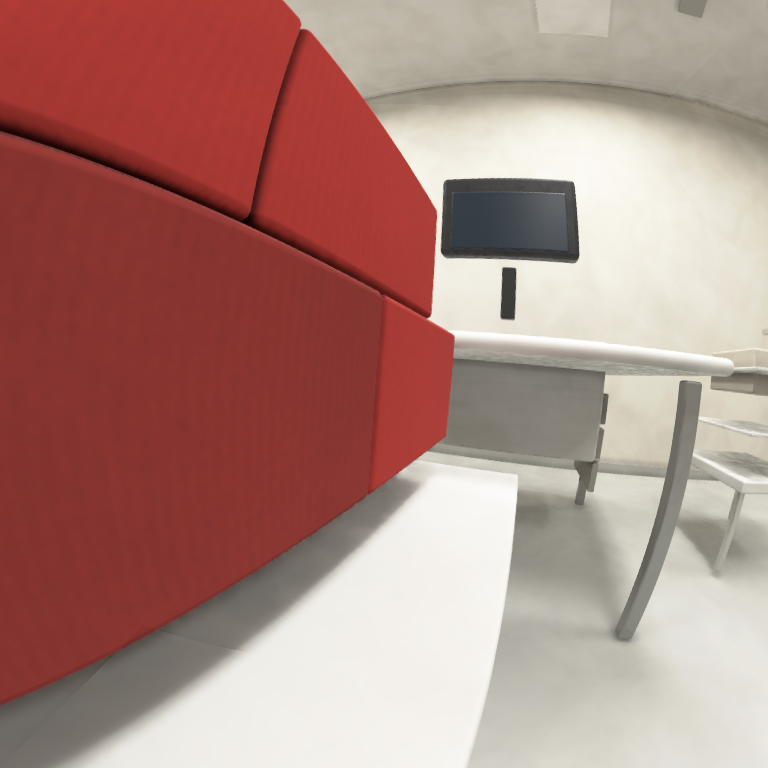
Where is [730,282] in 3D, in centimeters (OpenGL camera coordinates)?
(291.9, 85.5, -190.4)

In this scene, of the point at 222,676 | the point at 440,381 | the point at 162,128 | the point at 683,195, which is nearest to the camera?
the point at 162,128

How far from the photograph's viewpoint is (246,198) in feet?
0.500

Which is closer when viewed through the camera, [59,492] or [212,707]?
[59,492]

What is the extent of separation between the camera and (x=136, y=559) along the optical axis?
0.110 meters

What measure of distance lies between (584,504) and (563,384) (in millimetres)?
889

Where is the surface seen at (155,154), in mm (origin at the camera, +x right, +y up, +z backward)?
(-90, 90, -100)

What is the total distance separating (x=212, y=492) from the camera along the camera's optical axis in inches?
6.03

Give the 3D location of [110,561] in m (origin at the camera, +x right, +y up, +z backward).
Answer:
(-0.107, -0.069, -0.098)

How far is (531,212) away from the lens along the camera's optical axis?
3.505ft

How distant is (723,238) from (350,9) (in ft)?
12.181

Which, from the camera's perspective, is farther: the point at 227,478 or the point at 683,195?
the point at 683,195

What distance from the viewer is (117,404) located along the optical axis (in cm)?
10.5

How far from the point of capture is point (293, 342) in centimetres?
20.6

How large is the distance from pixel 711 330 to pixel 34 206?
134.47 inches

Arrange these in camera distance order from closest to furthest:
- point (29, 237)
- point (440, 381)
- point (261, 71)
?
point (29, 237)
point (261, 71)
point (440, 381)

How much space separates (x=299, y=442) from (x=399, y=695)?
0.615 ft

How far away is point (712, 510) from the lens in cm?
141.9

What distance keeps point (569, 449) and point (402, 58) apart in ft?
11.864

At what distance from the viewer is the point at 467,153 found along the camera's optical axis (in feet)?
8.990

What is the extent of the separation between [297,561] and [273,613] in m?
0.092

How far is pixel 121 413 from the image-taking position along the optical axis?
0.107 metres

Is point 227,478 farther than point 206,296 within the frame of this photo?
Yes
